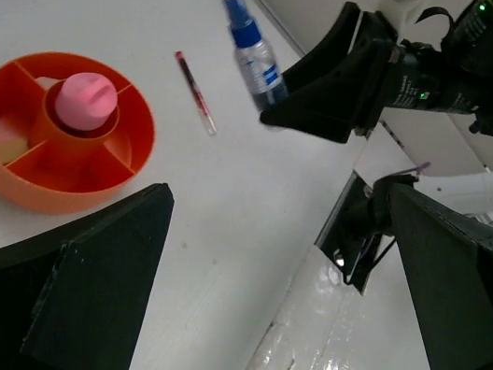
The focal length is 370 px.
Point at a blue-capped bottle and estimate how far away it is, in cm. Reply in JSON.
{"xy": [255, 57], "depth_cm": 30.0}
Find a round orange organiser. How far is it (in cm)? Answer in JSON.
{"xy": [55, 169], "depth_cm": 36.1}
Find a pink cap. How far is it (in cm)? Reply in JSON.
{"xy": [87, 98], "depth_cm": 29.5}
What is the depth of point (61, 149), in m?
0.328
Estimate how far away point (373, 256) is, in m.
0.674
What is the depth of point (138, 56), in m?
0.523
